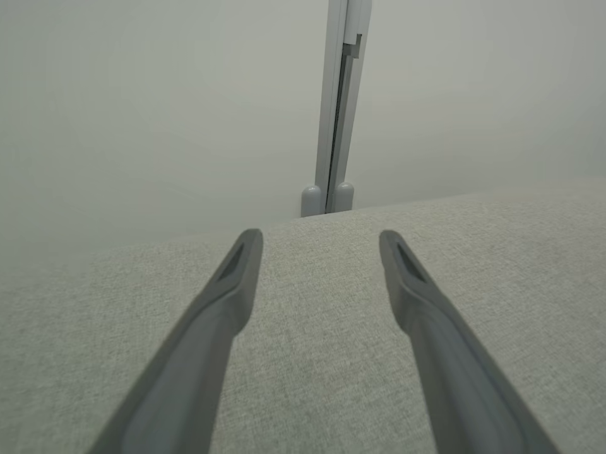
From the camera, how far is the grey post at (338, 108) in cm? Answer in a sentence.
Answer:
It's about 53.8 centimetres away.
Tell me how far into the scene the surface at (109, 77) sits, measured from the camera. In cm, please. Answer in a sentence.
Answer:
I'd estimate 42.0 centimetres.
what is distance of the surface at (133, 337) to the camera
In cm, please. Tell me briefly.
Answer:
About 18.7 centimetres.
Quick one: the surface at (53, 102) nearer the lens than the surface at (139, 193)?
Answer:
yes
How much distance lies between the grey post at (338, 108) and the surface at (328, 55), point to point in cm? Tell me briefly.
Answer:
Around 9.2 centimetres, point to point.
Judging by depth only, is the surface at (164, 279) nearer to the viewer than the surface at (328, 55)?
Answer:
yes
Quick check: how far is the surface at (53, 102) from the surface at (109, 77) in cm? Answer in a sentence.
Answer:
It's about 8.1 centimetres.
